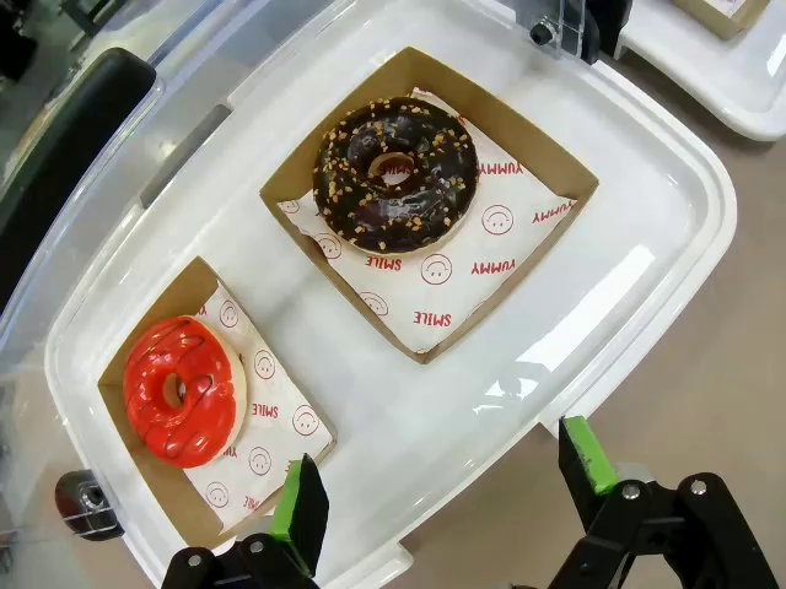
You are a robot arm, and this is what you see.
To crop this photo so the chocolate donut at (381, 217) stays in but the red donut at (187, 436) is cut off, which side should I trim from, right or left? left
Pushing it toward the image centre, which direction does the red donut at (187, 436) go: left or right? right
If you convert top-origin pixel y to y-up coordinates using y' = height - y, which has the smaller y', the chocolate donut at (381, 217) or the red donut at (187, 436)? the red donut
